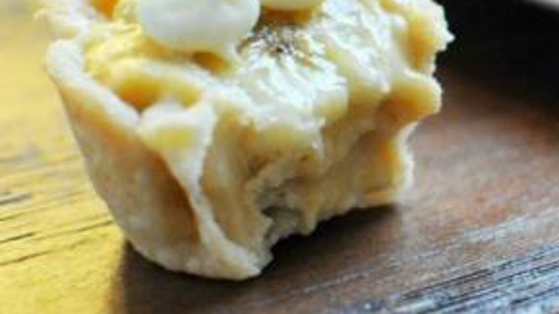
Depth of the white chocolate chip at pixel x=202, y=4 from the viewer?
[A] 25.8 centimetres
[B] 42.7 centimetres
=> [A] 25.8 centimetres
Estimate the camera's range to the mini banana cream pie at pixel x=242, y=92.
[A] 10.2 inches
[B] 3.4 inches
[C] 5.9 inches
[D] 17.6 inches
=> [A] 10.2 inches
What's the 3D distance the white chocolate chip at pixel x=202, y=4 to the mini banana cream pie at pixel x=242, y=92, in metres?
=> 0.010 metres.
